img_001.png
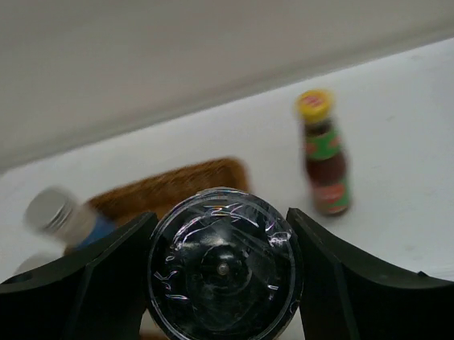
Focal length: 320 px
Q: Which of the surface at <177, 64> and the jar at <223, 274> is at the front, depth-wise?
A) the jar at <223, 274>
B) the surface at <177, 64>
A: A
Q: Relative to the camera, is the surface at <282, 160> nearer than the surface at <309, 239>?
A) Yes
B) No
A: B
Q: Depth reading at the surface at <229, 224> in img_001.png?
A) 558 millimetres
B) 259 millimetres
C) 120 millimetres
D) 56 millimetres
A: C
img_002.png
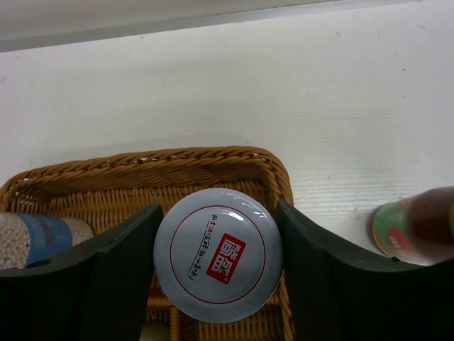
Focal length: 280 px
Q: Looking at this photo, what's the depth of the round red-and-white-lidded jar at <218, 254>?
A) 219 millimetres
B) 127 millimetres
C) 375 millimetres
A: B
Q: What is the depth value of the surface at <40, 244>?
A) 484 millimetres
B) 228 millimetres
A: B
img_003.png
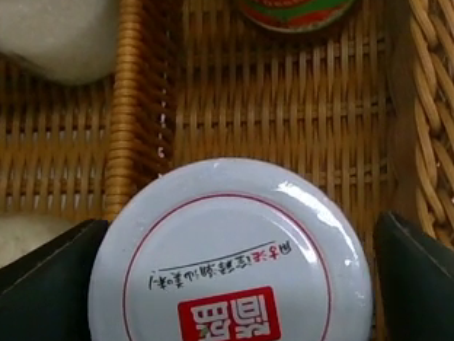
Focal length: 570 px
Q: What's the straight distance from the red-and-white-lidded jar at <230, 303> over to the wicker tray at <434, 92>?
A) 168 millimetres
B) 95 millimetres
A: B
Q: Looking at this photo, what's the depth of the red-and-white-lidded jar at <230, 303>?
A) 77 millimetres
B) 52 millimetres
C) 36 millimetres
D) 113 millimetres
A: D
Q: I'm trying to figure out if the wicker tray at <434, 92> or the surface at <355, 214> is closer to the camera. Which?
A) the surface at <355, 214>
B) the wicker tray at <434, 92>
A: B
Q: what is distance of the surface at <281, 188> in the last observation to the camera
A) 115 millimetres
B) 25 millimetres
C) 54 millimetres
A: A
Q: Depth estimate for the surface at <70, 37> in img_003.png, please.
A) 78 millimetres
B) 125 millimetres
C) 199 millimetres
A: C
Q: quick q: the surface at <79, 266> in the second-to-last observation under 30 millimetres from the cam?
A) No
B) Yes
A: A
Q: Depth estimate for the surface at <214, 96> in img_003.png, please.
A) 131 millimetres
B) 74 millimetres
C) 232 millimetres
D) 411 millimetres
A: C
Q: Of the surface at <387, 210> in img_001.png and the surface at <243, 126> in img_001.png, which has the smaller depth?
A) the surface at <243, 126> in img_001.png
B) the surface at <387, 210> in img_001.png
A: B
